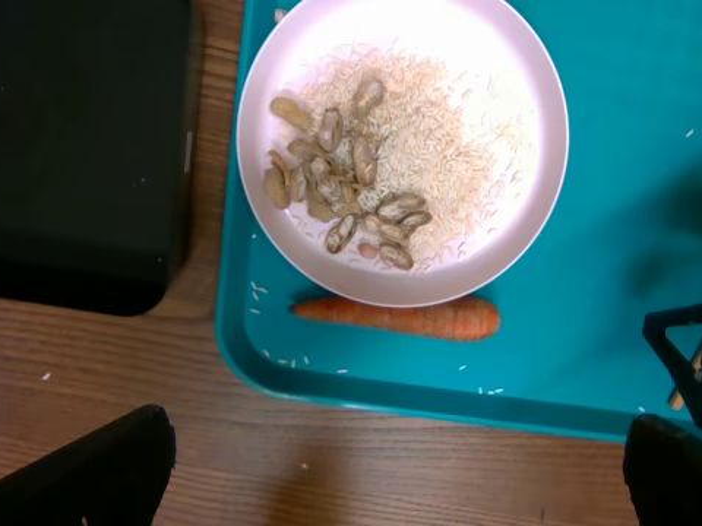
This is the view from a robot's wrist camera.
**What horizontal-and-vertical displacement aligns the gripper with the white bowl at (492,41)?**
Right 52 millimetres; up 68 millimetres.

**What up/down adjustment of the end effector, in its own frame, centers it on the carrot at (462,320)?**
Down 86 millimetres.

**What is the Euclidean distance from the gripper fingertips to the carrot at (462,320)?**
198 millimetres.

